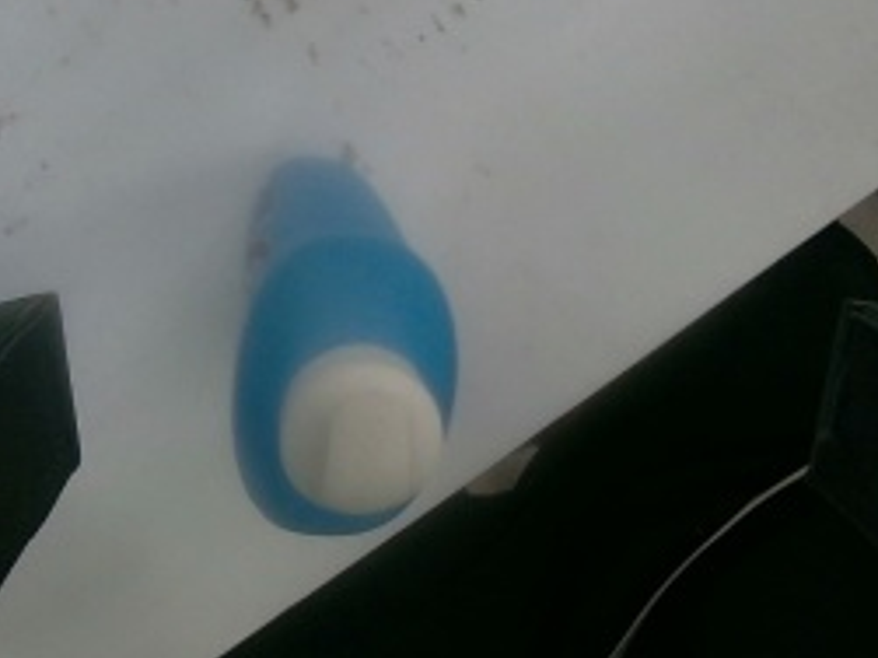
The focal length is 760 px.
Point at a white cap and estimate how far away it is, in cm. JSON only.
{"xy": [344, 355], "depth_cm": 15.6}
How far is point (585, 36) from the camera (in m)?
0.324
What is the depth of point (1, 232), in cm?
31.3
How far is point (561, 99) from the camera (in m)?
0.329
